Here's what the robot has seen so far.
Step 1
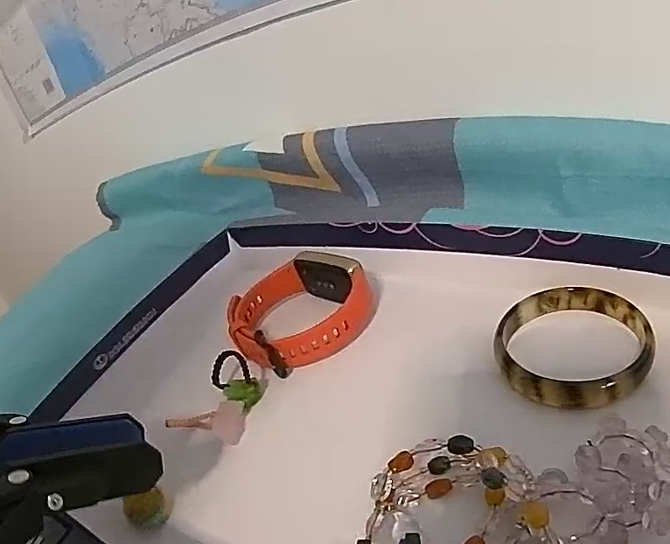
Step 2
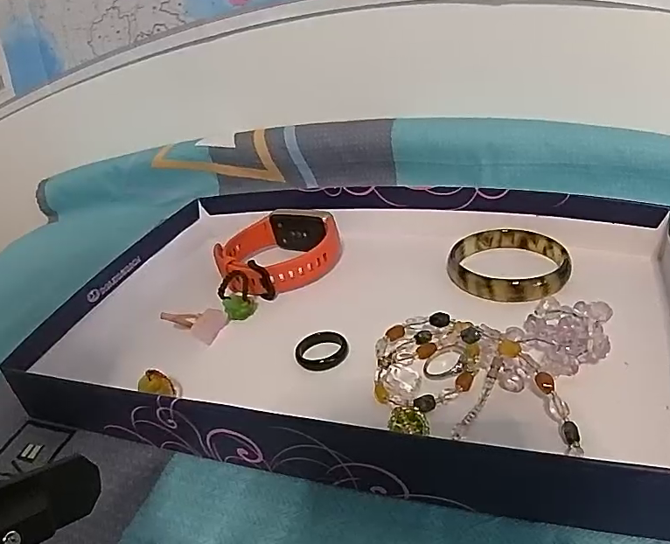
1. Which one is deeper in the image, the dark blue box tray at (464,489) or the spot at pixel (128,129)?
spot at pixel (128,129)
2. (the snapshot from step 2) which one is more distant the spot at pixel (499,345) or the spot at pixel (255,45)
spot at pixel (255,45)
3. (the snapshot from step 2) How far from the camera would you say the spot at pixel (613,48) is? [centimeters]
32.1
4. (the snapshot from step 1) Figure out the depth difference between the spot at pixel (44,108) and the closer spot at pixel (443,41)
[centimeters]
30.4
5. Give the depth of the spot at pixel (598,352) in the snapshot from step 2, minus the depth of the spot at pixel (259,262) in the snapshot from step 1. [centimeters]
-12.7
